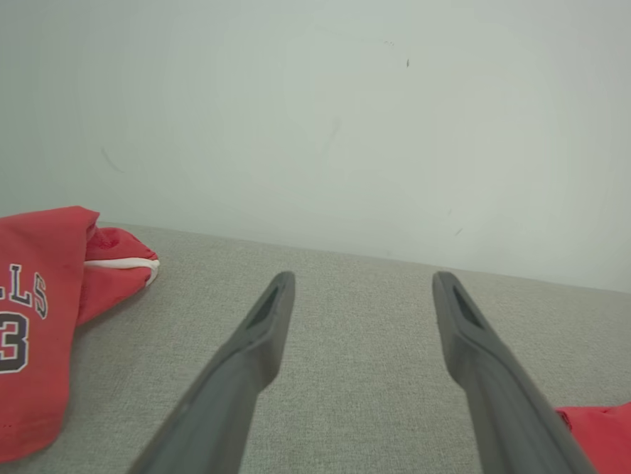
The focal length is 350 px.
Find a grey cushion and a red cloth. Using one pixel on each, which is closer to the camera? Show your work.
Grey cushion: at (362, 442), depth ≈ 21.8 cm
Red cloth: at (5, 289), depth ≈ 17.3 cm
Comparison: 17.3 < 21.8
Answer: red cloth
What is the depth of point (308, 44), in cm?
45.3
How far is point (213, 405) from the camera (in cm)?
6.2
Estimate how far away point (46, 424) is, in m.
0.167
